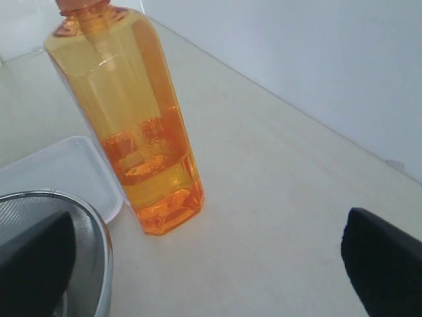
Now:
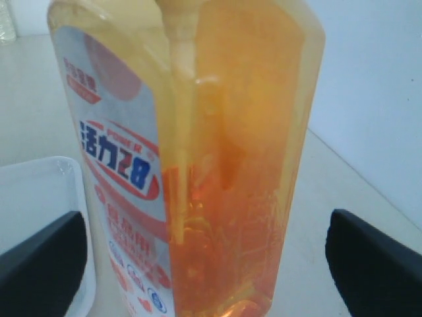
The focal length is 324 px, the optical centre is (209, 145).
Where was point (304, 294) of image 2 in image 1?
[244, 169]
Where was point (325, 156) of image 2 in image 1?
[258, 92]
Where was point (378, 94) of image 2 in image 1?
[274, 39]
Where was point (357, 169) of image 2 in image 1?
[278, 94]
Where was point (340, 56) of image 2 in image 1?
[248, 19]
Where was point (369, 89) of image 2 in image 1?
[269, 37]
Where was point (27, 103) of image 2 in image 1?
[35, 109]
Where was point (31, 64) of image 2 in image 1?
[24, 80]
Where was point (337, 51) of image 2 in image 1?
[246, 15]
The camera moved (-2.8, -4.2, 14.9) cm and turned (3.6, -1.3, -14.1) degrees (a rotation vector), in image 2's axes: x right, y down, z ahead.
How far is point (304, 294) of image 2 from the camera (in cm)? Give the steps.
Same point in image 1: (244, 169)
Lens distortion: small
Without the rotation = (244, 169) rotated by (-3.6, 1.3, 14.1) degrees = (242, 198)
Shift in y = 198 - 294 = -96 px
Pixels from centre = 198 - 145 = 53 px
Depth = (focal length * move down - pixels from centre * move ahead) / shift = (324 * (-4.2) - 53 * 14.9) / (-96) = (-1360.8 - 789.7) / (-96) = -2150.5 / (-96) = 22.4 cm
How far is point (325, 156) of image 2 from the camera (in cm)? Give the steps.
Same point in image 1: (258, 92)
Lens distortion: small
Without the rotation = (258, 92) rotated by (-3.6, 1.3, 14.1) degrees = (274, 127)
Shift in x = 274 - 325 = -51 px
Pixels from centre = 274 - 209 = 65 px
Depth = (focal length * move right - pixels from centre * move ahead) / shift = (324 * (-2.8) - 65 * 14.9) / (-51) = (-907.2 - 968.5) / (-51) = -1875.7 / (-51) = 36.8 cm
